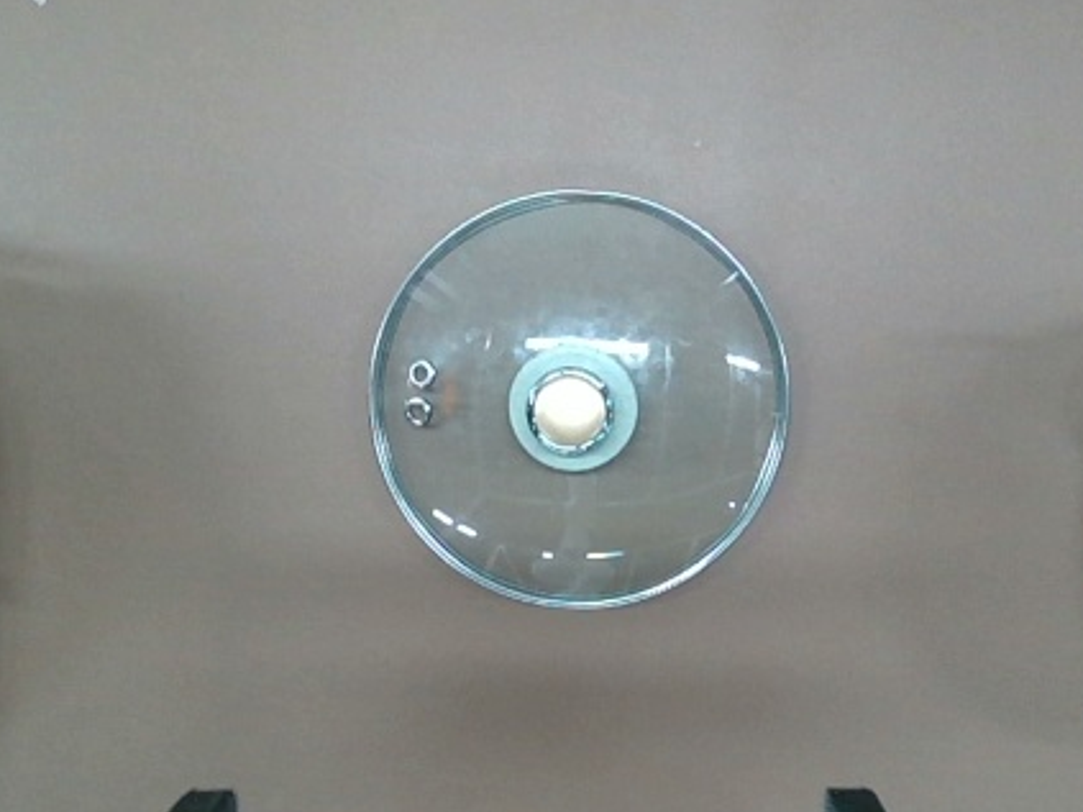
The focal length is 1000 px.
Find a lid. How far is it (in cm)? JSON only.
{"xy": [579, 367], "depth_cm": 54.3}
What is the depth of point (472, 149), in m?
0.560
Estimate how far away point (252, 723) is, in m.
0.593
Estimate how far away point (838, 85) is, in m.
0.553
